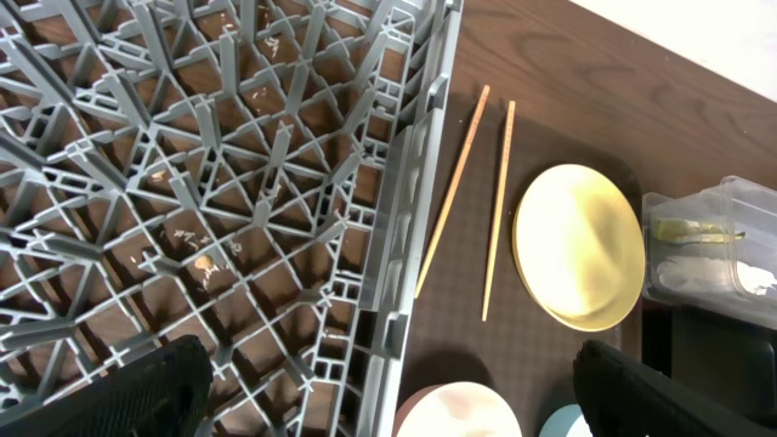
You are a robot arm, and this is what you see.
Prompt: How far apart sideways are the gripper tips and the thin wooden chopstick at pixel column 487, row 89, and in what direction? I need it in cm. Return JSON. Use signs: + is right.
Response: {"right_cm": 10.9}

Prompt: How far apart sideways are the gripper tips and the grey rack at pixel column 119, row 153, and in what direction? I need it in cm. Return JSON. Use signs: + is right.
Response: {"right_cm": -21.1}

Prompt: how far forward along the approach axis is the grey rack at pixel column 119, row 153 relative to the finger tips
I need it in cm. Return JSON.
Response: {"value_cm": 22.4}

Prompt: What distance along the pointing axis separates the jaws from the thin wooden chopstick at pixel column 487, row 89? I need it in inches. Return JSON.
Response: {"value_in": 15.6}

